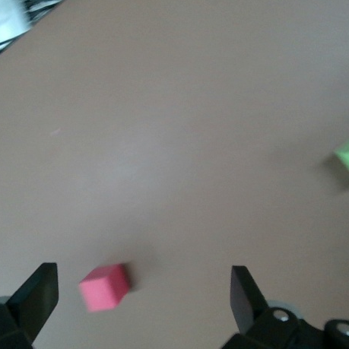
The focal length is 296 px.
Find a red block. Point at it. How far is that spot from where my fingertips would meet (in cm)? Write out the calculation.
Where the fingertips would meet: pixel (144, 281), depth ≈ 16.4 cm
Red block: pixel (105, 287), depth ≈ 53.2 cm
Ahead = object depth − fingertip depth = 53.2 − 16.4 = 36.8 cm
Right of the fingertips ≈ -9.5 cm
Down from the fingertips ≈ 15.1 cm
Total distance = √(ahead² + right² + down²) = √(36.8² + (-9.5)² + 15.1²) = 40.9 cm
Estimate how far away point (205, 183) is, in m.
0.51
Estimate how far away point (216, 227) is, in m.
0.52
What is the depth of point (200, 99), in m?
0.49
